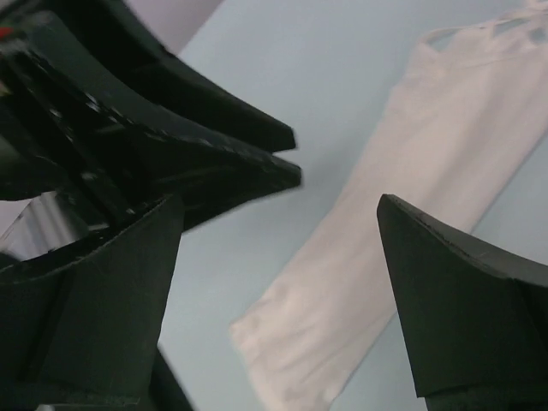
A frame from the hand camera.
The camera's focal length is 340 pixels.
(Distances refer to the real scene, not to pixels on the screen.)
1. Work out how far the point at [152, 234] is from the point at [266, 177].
6.4 cm
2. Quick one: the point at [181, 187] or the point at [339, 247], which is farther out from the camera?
the point at [339, 247]
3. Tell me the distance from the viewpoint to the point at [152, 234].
11.4 cm
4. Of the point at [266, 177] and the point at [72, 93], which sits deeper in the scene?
the point at [266, 177]
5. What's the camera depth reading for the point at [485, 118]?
31.1 cm
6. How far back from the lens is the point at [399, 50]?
41.1 cm
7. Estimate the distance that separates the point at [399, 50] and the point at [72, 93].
39.9 cm
